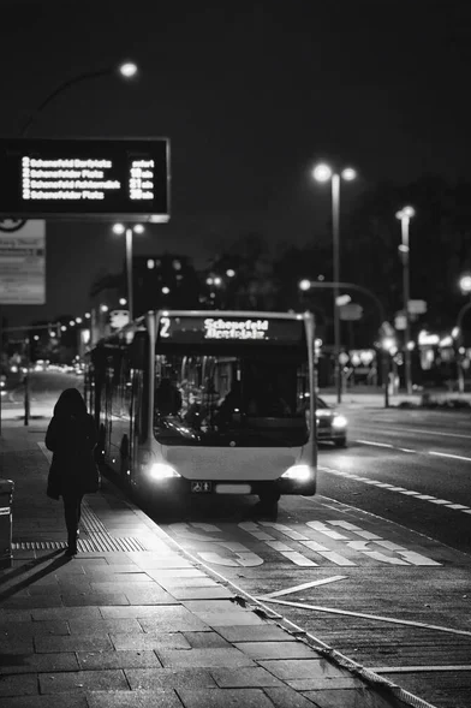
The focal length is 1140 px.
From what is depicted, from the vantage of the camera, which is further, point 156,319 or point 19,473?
point 19,473

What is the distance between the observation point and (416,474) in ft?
68.8

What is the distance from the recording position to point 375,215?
7814 cm

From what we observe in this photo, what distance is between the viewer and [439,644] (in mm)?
7606

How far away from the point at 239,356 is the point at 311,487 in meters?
1.99

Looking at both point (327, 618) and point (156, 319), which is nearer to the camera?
point (327, 618)

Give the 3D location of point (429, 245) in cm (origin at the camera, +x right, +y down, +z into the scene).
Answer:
(1345, -749, 7871)

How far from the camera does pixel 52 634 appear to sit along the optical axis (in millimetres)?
7240

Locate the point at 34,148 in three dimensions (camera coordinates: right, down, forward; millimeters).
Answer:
(-2606, -2661, 14702)

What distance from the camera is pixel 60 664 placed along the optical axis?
6408 mm

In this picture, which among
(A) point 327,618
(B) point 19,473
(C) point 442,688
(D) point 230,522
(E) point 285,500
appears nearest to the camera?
(C) point 442,688

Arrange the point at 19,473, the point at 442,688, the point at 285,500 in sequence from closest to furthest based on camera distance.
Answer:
the point at 442,688 → the point at 285,500 → the point at 19,473

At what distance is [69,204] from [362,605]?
7.41 metres

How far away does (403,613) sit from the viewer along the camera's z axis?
8782 millimetres

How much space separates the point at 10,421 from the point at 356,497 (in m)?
27.2

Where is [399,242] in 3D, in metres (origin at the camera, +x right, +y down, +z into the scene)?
(11.27, -7.68, 78.02)

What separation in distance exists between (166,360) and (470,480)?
7082 millimetres

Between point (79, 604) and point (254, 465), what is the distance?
6.50 metres

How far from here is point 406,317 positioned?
6470 centimetres

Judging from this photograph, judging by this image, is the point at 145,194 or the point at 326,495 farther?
the point at 326,495

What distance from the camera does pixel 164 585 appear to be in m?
9.08

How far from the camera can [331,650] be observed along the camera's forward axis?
22.8ft

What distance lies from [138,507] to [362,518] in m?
3.10
